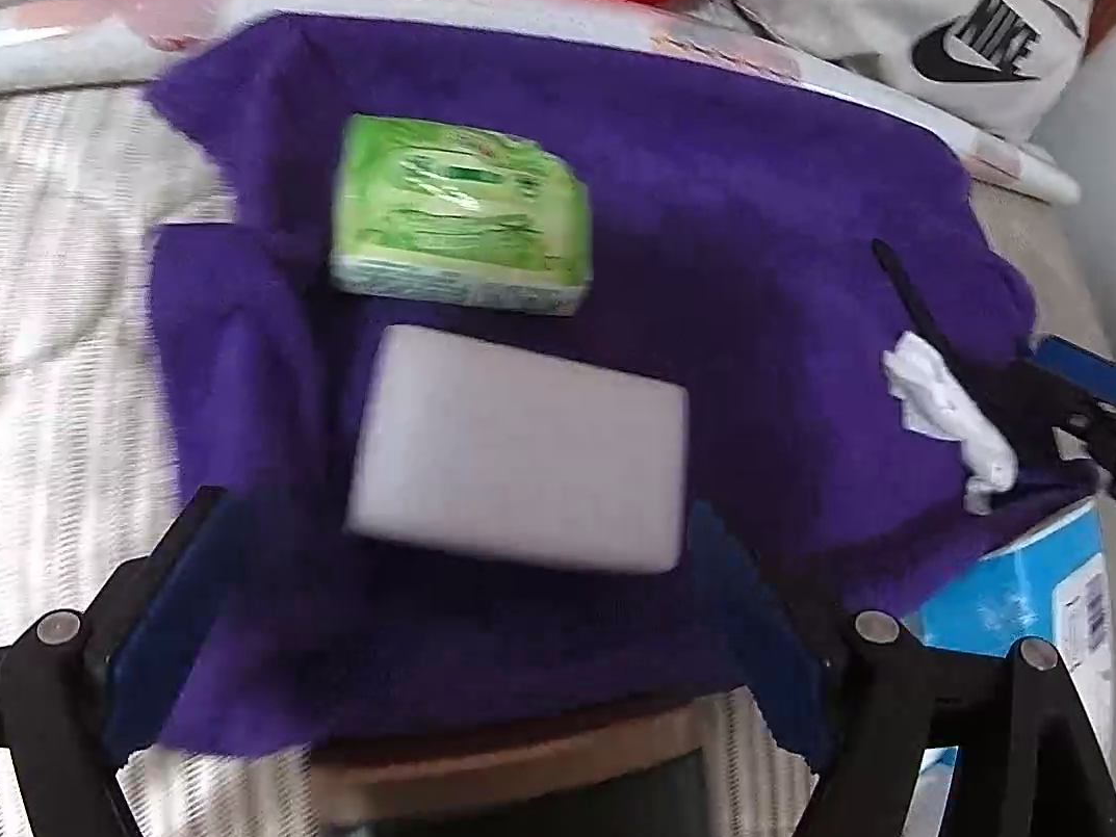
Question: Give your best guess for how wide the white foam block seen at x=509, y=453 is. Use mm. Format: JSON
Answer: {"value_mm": 49}

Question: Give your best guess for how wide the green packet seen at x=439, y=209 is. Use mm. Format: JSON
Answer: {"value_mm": 75}

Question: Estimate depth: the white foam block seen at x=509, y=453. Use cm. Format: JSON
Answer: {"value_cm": 14}

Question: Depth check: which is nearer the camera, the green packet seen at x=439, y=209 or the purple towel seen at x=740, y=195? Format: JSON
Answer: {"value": "green packet"}

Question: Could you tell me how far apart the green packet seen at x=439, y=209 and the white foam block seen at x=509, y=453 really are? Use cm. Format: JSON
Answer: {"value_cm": 7}

